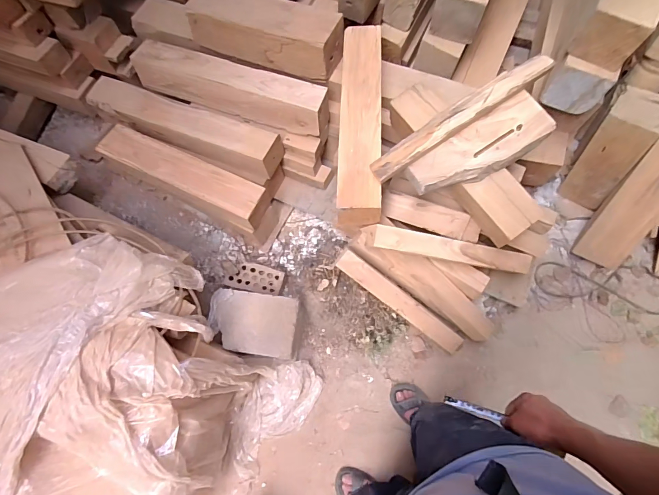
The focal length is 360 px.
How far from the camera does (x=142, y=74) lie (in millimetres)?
1388

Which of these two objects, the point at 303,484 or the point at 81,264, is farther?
the point at 303,484

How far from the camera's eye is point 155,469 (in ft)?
2.866

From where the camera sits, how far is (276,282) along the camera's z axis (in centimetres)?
135.4

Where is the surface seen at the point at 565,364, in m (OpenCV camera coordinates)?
(0.839, 0.414, 1.289)

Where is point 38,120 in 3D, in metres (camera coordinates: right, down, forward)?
(-1.342, -0.587, 1.672)

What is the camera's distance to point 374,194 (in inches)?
39.06

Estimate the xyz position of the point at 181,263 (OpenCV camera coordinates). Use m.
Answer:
(-0.442, 0.047, 1.083)

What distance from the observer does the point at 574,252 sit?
4.618 ft

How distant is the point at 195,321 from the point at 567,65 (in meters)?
1.256

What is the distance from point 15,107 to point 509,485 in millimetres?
2262

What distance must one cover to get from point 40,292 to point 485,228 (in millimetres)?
1254

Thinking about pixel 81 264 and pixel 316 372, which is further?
pixel 316 372

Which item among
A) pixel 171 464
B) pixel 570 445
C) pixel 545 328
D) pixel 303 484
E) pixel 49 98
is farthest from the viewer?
pixel 49 98

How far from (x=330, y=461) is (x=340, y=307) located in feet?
1.705

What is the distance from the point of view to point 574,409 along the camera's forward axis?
3.980 feet

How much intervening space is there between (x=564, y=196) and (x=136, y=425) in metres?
1.657

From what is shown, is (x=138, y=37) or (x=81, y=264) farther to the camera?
(x=138, y=37)

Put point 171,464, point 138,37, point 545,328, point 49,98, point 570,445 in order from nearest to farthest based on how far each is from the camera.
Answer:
1. point 570,445
2. point 171,464
3. point 545,328
4. point 138,37
5. point 49,98

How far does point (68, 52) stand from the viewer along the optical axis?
1471 millimetres

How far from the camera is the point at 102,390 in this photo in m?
0.845

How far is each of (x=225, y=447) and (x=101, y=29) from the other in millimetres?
1625

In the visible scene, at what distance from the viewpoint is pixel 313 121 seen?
48.30 inches
